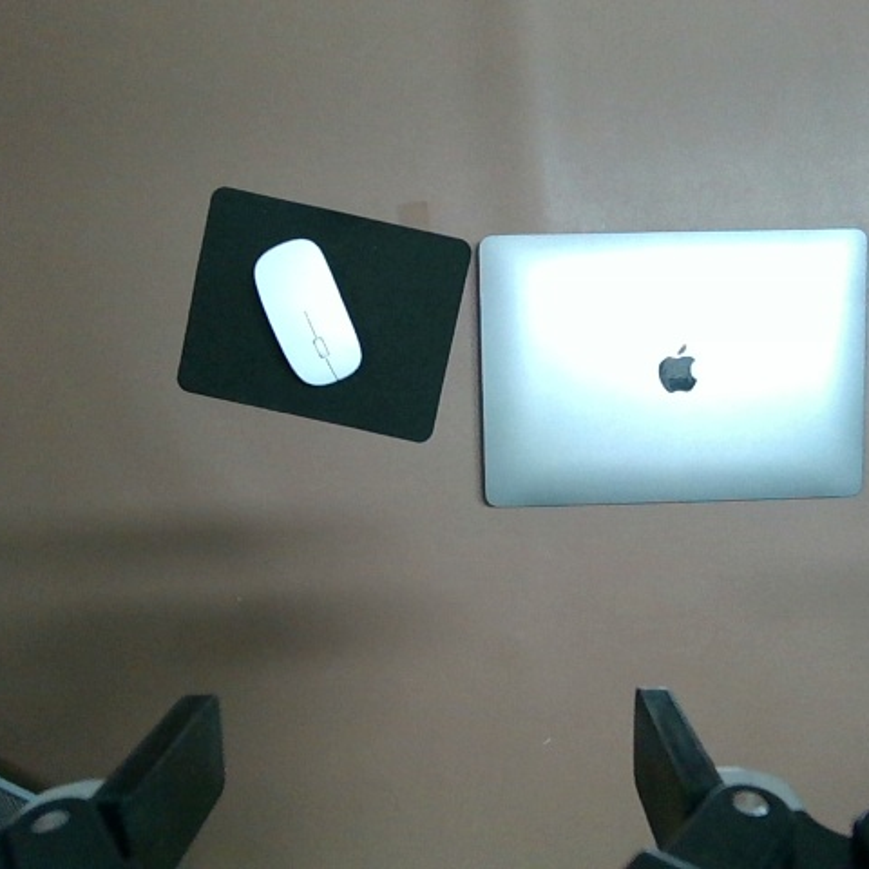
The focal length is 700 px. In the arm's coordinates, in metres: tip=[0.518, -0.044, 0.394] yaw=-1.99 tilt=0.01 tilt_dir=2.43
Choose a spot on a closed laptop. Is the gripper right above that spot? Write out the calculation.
Closed laptop: at (672, 364)
Spot straight below the gripper: (465, 471)
Gap right in the image ≈ 0.162 m
Gap up in the image ≈ 0.081 m
Image right, in the arm's axes = (cos(yaw), sin(yaw)) = (cos(-1.99), sin(-1.99)) = (-0.407, -0.913)
Image up, in the arm's axes = (-sin(yaw), cos(yaw)) = (0.913, -0.407)
Move = gap right × image right + gap up × image up = 0.162 × (-0.407, -0.913) + 0.081 × (0.913, -0.407) = (0.008, -0.181) m
Goal = tip + move = (0.518, -0.044) + (0.008, -0.181) = (0.526, -0.225) m
Length of the move = √(0.008² + (-0.181)²) = 0.181 m
Lined up (within 0.02 m)? 0.181 ≥ 0.02, so no
